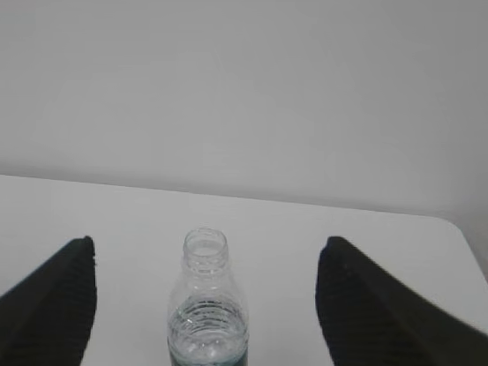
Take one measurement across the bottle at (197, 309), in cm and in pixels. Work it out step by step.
Physical size ≈ 5.8 cm
Opposite edges: (168, 309), (246, 309)
Size in the image = 246 - 168 = 78 px
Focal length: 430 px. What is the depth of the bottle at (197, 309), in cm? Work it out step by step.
Depth = focal length × physical size / size in the image = 430 × 5.8 / 78 = 32.0 cm
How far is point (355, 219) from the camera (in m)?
0.562
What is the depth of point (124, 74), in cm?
53.3
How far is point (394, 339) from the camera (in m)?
0.077
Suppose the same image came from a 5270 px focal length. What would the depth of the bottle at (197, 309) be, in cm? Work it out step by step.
Depth = focal length × physical size / size in the image = 5270 × 5.8 / 78 = 391.9 cm
